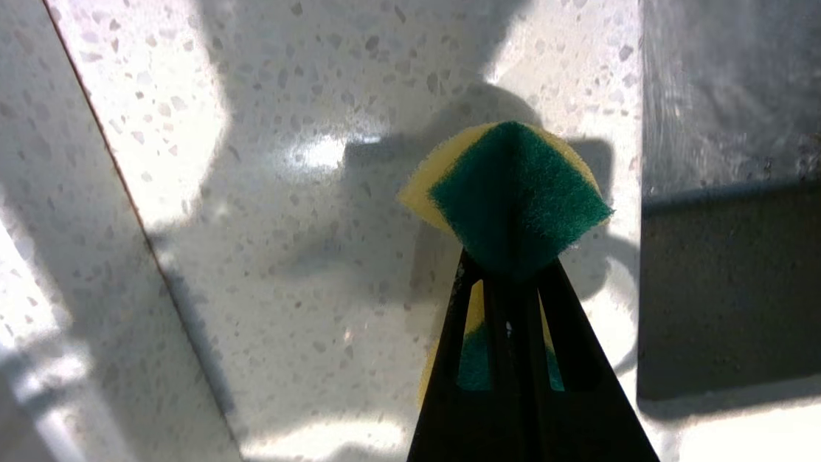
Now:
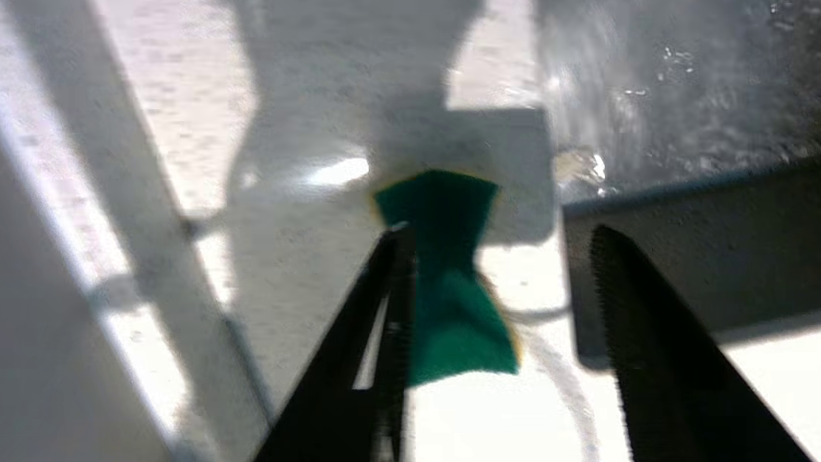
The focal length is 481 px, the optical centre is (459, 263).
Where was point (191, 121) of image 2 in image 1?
[151, 75]
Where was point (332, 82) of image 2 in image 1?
[354, 31]
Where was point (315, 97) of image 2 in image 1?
[329, 50]
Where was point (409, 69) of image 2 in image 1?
[463, 19]
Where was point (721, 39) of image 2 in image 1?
[789, 24]
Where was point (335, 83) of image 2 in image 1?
[358, 32]
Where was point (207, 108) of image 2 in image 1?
[175, 58]
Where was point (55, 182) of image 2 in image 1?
out of view
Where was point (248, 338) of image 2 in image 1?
[224, 367]
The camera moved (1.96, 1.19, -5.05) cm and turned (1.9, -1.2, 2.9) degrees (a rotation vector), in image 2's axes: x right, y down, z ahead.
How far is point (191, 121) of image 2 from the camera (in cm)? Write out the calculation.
Match in image 1: (151, 75)
Lens distortion: small
With the camera's turn undone = (151, 75) rotated by (-1.9, 1.2, -2.9) degrees = (160, 111)
Shift in x = 160 - 191 = -31 px
Pixels from centre = 160 - 459 = -299 px
Depth = (focal length · move right - pixels from centre · move ahead) / shift = (481 · 1.96 - (-299) · (-5.05)) / (-31) = (942.76 - 1509.95) / (-31) = -567.19 / (-31) = 18.3 cm
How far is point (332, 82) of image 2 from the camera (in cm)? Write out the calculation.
Match in image 1: (354, 31)
Lens distortion: small
With the camera's turn undone = (354, 31) rotated by (-1.9, 1.2, -2.9) degrees = (355, 57)
Shift in y = 57 - 82 = -25 px
Pixels from centre = 57 - 263 = -206 px
Depth = (focal length · move down - pixels from centre · move ahead) / shift = (481 · 1.19 - (-206) · (-5.05)) / (-25) = (572.39 - 1040.3) / (-25) = -467.91 / (-25) = 18.7 cm
